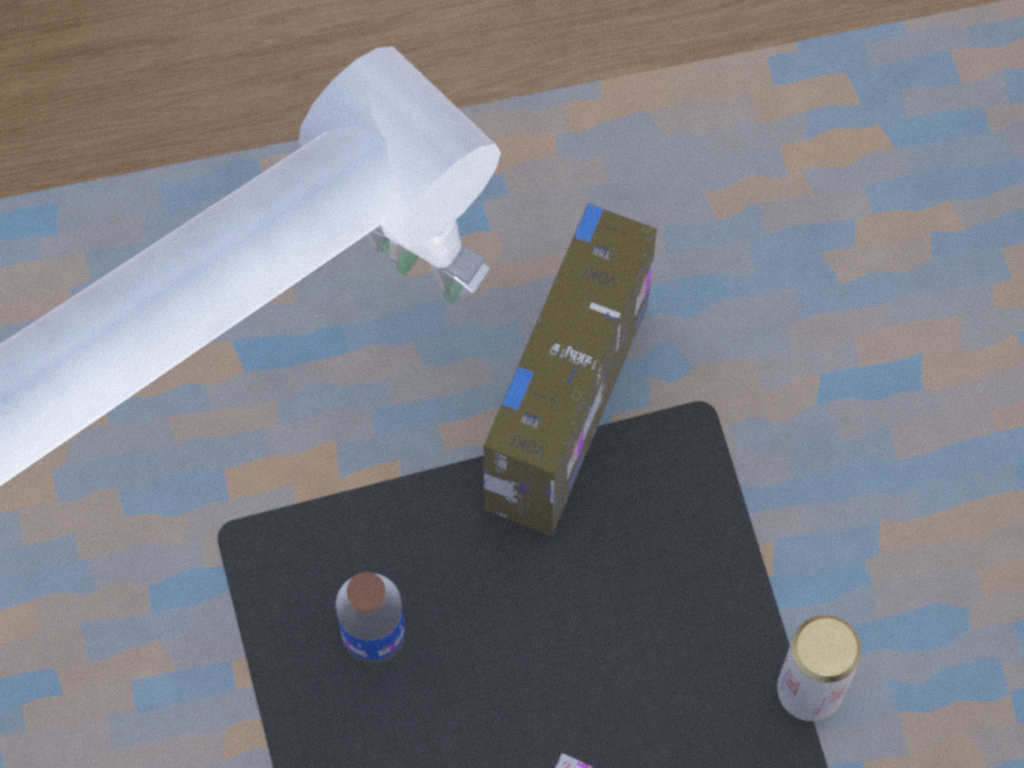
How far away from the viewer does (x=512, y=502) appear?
2.299 meters

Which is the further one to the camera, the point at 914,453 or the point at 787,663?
the point at 914,453

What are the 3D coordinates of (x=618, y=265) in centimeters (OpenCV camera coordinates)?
(8.3, -9.3, 224.5)

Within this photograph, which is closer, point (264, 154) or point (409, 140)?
point (409, 140)

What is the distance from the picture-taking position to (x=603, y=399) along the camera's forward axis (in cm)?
234.0

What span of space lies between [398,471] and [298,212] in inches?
22.47

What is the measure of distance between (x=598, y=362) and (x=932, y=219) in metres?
0.385

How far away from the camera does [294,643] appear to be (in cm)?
231.2

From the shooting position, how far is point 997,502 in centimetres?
235.4

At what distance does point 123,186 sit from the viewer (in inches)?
96.46

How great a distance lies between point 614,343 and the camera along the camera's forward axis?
226.2 centimetres

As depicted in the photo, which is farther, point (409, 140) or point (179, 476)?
point (179, 476)

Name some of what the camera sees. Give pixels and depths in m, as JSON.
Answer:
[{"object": "can", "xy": [819, 667], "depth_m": 2.167}]

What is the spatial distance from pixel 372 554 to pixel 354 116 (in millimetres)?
559

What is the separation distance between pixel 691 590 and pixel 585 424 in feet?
0.554

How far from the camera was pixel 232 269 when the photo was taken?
179.2 cm

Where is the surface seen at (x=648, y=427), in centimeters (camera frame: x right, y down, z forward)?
(11.3, 3.6, 237.4)

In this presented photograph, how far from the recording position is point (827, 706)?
2.245m
